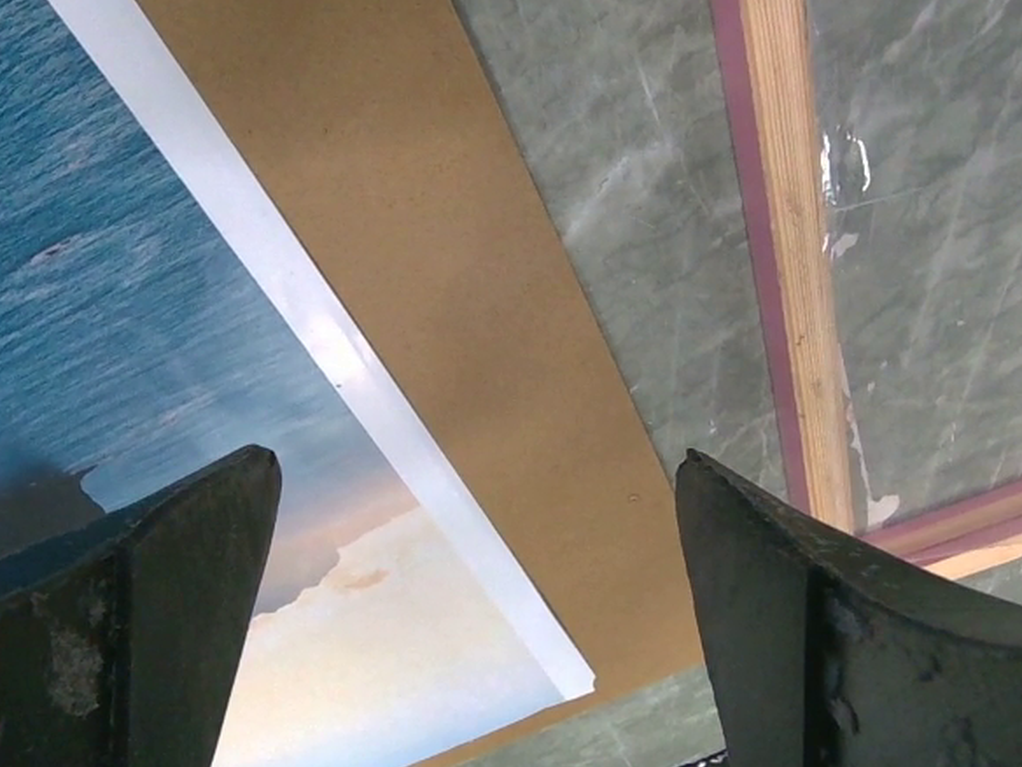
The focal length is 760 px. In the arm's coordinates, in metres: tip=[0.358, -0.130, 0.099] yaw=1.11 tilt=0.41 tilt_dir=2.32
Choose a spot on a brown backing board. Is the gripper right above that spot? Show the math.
Brown backing board: pixel (312, 35)
Going straight down, the gripper lands at: (441, 295)
Error right in the picture: about -0.030 m
Error up in the picture: about 0.071 m
Picture right, in the arm's axes = (cos(yaw), sin(yaw)) = (cos(1.11), sin(1.11)) = (0.445, 0.896)
Picture up, in the arm's axes = (-sin(yaw), cos(yaw)) = (-0.896, 0.445)
Move = error right * picture right + error up * picture up = -0.030 * (0.445, 0.896) + 0.071 * (-0.896, 0.445) = (-0.077, 0.005) m
Goal = tip + move = (0.358, -0.130) + (-0.077, 0.005) = (0.281, -0.125) m
Length of the move = sqrt((-0.077)^2 + 0.005^2) = 0.077 m
Lined up (within 0.02 m)? 0.077 >= 0.02, so no
